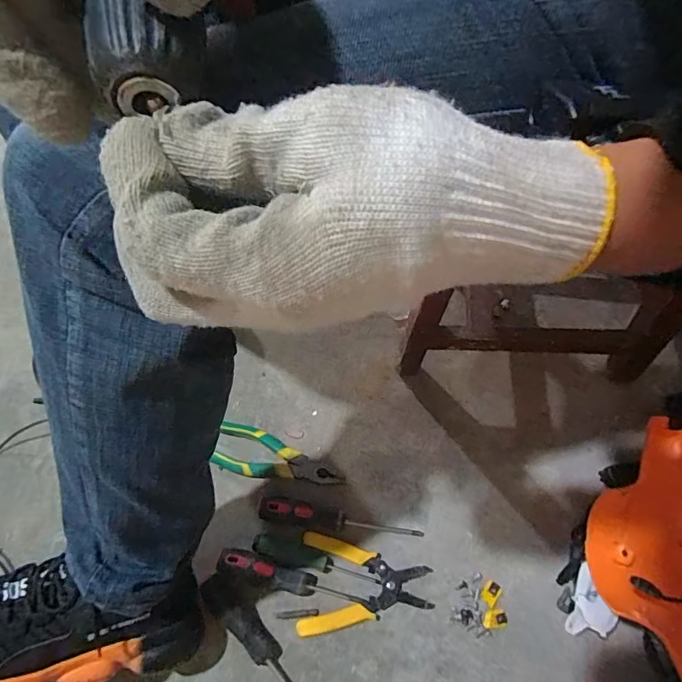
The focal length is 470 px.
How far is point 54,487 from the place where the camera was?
0.592m

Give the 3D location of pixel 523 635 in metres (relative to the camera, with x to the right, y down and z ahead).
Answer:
(0.211, 0.341, 0.531)

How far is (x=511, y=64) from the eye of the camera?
0.220 m

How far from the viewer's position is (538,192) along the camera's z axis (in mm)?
149

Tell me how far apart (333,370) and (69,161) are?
49.6cm

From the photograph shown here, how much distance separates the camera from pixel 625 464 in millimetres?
610

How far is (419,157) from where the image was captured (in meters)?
0.137

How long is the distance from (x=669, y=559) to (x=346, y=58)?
598mm

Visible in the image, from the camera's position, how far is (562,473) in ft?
2.069

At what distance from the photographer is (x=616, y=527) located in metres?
0.506

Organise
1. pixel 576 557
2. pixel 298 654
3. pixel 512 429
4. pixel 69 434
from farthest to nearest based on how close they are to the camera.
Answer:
pixel 512 429 → pixel 576 557 → pixel 298 654 → pixel 69 434

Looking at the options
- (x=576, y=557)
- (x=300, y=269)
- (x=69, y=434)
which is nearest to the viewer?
(x=300, y=269)

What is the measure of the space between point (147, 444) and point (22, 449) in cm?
44.3

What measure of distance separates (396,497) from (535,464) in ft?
0.656

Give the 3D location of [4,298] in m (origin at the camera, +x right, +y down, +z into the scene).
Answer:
(-0.534, -0.067, 0.733)

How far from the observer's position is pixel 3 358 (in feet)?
2.227

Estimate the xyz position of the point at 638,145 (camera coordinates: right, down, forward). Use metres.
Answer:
(0.106, -0.069, 0.172)

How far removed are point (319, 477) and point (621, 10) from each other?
0.525m

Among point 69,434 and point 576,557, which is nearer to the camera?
point 69,434

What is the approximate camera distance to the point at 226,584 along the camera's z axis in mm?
518

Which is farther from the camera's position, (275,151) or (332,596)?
(332,596)

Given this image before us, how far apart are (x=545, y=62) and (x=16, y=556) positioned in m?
0.699

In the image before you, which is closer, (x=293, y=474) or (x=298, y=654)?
(x=298, y=654)
